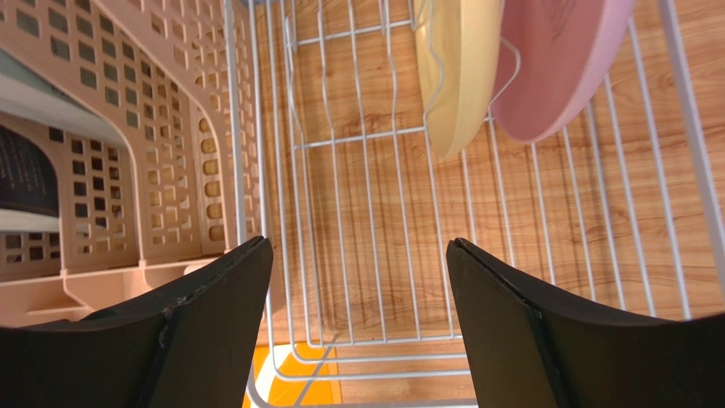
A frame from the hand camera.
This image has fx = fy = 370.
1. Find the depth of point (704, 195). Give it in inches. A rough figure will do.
Approximately 9 inches.
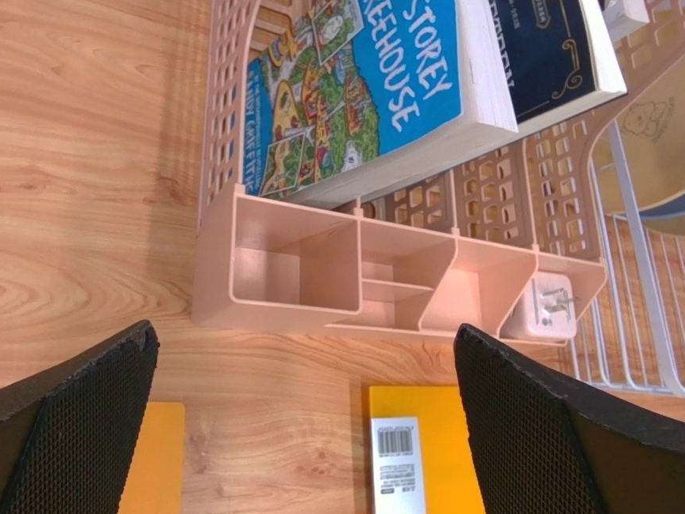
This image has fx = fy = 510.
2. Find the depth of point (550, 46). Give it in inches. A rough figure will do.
Approximately 12 inches.
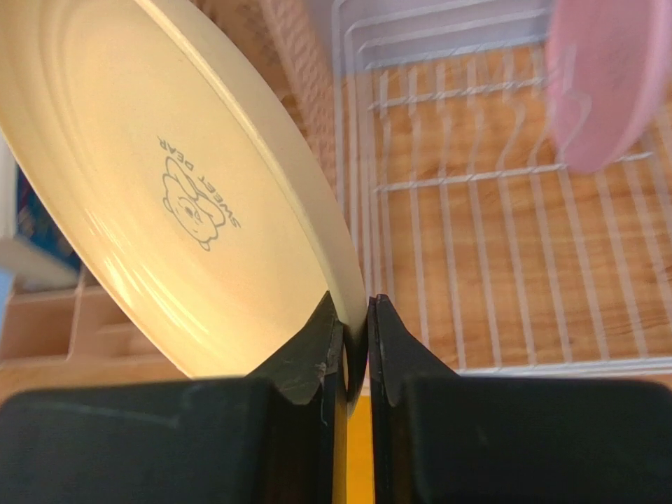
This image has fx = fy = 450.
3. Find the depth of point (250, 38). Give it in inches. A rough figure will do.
Approximately 15 inches.
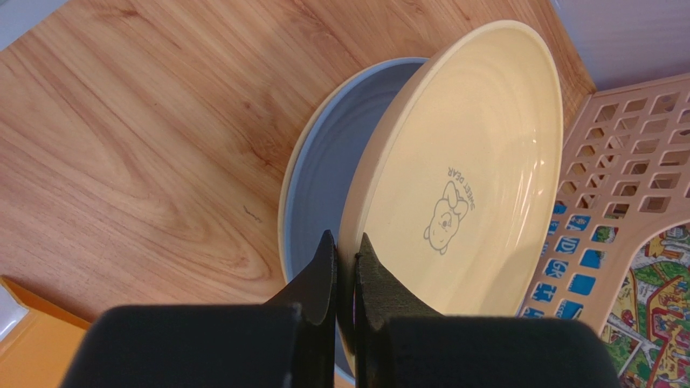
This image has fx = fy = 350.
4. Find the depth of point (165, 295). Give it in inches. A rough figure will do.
Approximately 7 inches.
